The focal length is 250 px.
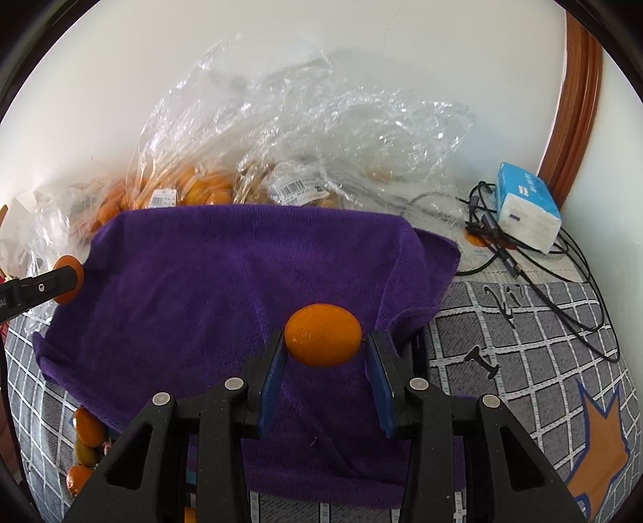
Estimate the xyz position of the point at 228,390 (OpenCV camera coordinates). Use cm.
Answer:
(-3.2, 3.8, 7.0)

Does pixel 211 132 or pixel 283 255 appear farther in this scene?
pixel 211 132

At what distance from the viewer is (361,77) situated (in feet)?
0.785

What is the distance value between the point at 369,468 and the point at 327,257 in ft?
0.545

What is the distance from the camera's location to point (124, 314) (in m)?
0.171

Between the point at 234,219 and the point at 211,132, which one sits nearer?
the point at 234,219

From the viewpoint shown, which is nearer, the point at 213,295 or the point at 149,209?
the point at 213,295

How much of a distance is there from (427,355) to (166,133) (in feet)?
1.235

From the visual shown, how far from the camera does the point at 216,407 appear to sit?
6.1 centimetres

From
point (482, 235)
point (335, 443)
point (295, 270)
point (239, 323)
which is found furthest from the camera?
point (482, 235)

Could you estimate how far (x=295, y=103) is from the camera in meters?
0.242

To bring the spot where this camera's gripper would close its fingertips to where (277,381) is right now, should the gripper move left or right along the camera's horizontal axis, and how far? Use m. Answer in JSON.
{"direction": "left", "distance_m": 0.019}

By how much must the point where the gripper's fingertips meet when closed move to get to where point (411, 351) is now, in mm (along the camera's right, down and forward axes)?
(52, 11, 13)

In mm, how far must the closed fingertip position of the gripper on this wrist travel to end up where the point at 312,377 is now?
37

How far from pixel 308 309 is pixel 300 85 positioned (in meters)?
0.271

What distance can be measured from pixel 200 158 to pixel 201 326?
0.726 ft

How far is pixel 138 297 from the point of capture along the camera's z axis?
0.184 m

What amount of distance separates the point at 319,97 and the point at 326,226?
0.167 metres

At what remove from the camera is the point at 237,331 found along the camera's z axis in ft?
0.557

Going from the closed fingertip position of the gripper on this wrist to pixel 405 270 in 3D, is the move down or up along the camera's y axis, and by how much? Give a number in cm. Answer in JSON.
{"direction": "up", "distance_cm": 3.9}

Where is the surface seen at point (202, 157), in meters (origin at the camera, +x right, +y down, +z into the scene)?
(-0.159, -0.150, 0.264)

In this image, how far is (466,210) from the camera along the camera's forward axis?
0.281m

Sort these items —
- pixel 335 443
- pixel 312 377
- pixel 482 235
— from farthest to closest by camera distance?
pixel 482 235
pixel 312 377
pixel 335 443

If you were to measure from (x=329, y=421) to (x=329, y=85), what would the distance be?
0.326 m

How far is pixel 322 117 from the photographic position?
240 millimetres

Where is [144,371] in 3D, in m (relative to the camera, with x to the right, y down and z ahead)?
(-0.141, 0.075, 0.142)

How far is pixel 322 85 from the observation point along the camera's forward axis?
0.760ft
